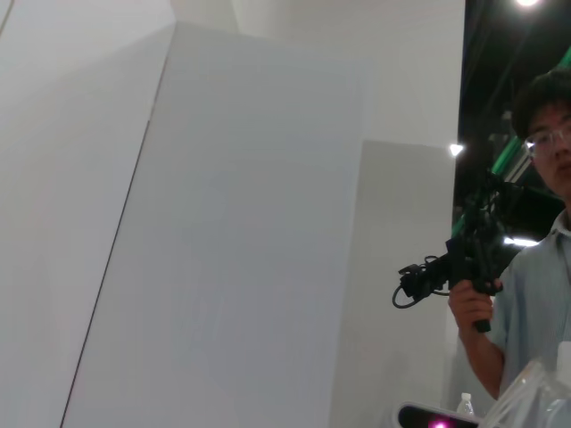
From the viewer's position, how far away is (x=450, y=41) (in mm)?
2295

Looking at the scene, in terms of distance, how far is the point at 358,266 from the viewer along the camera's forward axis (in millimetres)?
1972

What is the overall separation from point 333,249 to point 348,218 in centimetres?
6.3

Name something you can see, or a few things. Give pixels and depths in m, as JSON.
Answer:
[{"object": "person", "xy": [539, 283], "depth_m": 1.207}]

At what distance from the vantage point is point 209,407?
0.844 m

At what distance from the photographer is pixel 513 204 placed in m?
1.340

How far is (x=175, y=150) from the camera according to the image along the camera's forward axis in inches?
40.14

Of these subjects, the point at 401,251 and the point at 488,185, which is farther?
the point at 401,251

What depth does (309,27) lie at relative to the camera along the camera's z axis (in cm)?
234.6

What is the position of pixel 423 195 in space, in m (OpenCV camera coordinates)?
(0.540, -0.079, 2.045)

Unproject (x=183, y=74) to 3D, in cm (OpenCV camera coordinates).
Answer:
(-19.0, -28.2, 108.0)

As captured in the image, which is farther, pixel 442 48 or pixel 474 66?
pixel 474 66

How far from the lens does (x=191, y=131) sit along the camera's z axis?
1034 mm

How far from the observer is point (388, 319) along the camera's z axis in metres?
1.897

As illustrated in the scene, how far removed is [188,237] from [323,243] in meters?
0.236

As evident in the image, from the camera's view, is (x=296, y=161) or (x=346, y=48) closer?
(x=296, y=161)

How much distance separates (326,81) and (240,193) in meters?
0.292

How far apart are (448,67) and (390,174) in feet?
1.800
